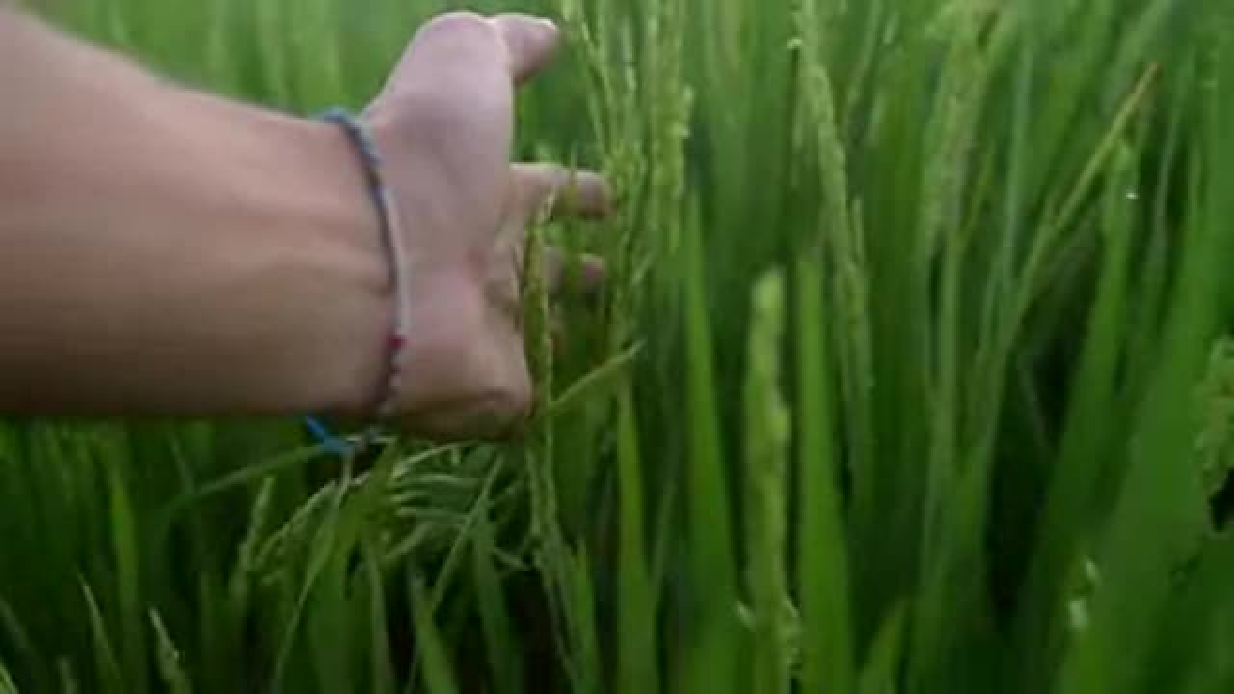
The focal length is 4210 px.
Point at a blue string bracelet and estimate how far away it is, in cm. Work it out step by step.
Pixel: (398, 278)
Endpoints: (359, 120), (375, 436)
Apparent size = √((375 − 359)² + (436 − 120)²) = 316 px
Real size ≈ 6.3 cm
Depth = focal length × real size / apparent size = 4210 × 6.3 / 316 = 83.9 cm
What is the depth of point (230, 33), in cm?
113.1
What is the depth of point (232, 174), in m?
0.80
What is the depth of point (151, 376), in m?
0.78
